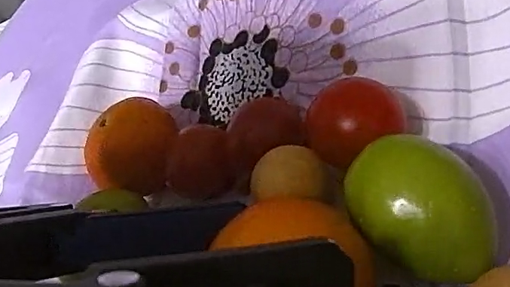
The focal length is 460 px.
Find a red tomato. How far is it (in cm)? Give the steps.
Pixel: (352, 111)
Edge pixels: (309, 144), (392, 92)
Apparent size = √((392 − 309)² + (144 − 92)²) = 98 px
Actual size ≈ 3.1 cm
Depth = focal length × actual size / apparent size = 460 × 3.1 / 98 = 14.6 cm
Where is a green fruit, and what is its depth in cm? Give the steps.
Pixel: (414, 196)
Edge pixels: (357, 157), (493, 258)
Apparent size = √((493 − 357)² + (258 − 157)²) = 169 px
Actual size ≈ 4.4 cm
Depth = focal length × actual size / apparent size = 460 × 4.4 / 169 = 12.0 cm
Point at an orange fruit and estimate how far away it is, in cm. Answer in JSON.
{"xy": [273, 221], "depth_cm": 11.2}
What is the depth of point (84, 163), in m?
0.200
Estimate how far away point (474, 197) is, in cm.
10.7
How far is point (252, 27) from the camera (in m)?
0.184
